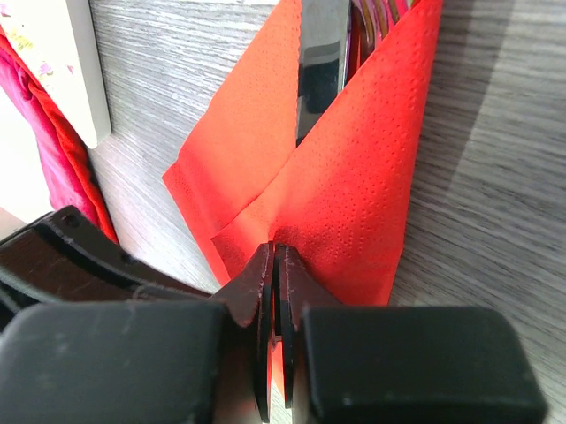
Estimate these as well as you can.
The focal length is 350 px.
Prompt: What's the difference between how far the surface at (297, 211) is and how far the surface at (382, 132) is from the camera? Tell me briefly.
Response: Looks like 3.8 cm.

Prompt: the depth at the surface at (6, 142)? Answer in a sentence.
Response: The camera is 52.1 cm from the surface at (6, 142).

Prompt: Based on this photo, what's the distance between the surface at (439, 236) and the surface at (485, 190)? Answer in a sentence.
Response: It's about 1.9 cm.

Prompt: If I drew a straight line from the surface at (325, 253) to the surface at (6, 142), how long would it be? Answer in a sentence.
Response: The distance is about 60.6 cm.

